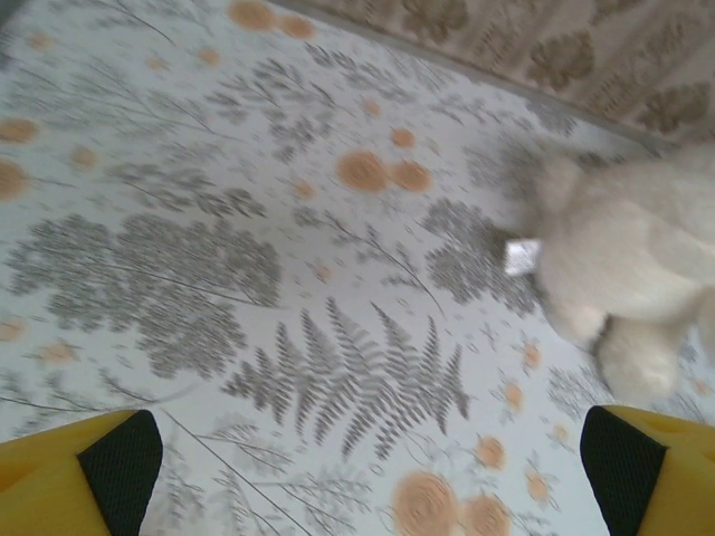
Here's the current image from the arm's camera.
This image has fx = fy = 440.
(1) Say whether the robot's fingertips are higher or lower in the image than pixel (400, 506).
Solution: In the image, the robot's fingertips appear higher than pixel (400, 506).
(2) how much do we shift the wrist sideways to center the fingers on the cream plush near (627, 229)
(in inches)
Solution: About 6.1in to the right, I think.
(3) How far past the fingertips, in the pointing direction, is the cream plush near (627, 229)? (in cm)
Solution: 17.2cm.
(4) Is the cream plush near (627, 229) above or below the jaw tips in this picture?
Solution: The cream plush near (627, 229) appears above the jaw tips in the picture.
